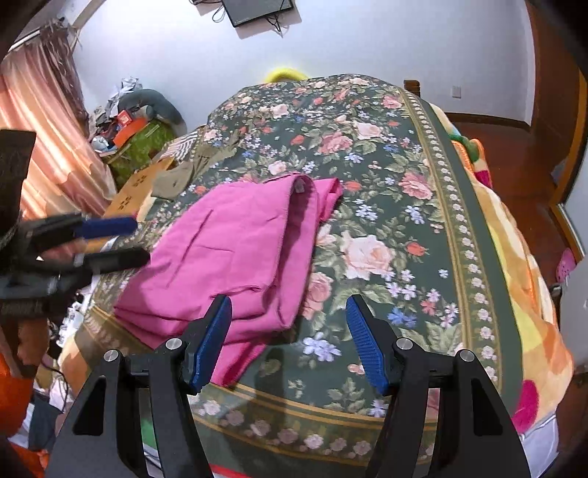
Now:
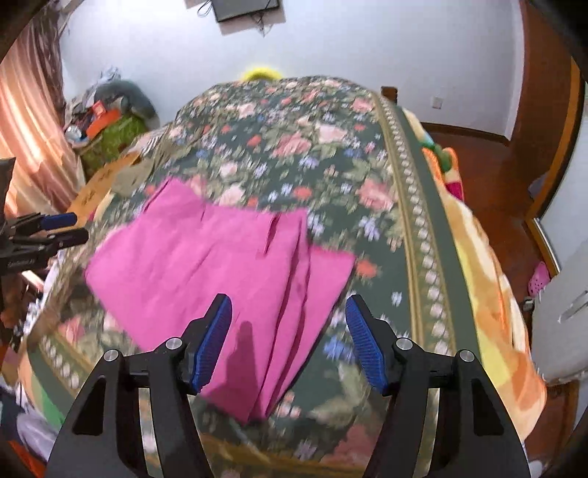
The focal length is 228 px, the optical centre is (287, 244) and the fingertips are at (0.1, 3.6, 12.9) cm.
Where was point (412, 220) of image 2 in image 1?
[450, 206]
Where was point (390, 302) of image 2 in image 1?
[438, 276]
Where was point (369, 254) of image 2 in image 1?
[415, 238]
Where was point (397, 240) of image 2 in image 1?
[439, 224]
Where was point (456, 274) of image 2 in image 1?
[491, 252]
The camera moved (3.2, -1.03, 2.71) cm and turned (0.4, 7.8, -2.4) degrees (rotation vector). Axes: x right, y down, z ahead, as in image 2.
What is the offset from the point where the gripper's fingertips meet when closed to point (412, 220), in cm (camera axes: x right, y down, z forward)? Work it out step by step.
Same point in image 1: (450, 206)
Lens distortion: too large to triangulate
Estimated depth ≈ 22.8 cm
Right of the camera ≈ 14.1 cm
Down from the camera ≈ -2.7 cm
From the fingertips = (right, down, depth) - fingertips = (14.1, -2.7, 22.8) - (0.1, 3.6, 12.9) = (14.0, -6.3, 9.9) cm
Would the fingertips close on that exact spot? no
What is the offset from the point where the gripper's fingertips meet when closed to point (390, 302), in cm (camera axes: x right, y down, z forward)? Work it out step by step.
Same point in image 1: (438, 276)
Lens distortion: too large to triangulate
Estimated depth ≈ 17.3 cm
Right of the camera ≈ 8.6 cm
Down from the camera ≈ 4.9 cm
From the fingertips = (right, down, depth) - fingertips = (8.6, 4.9, 17.3) - (0.1, 3.6, 12.9) = (8.5, 1.3, 4.4) cm
Would the fingertips close on that exact spot? no
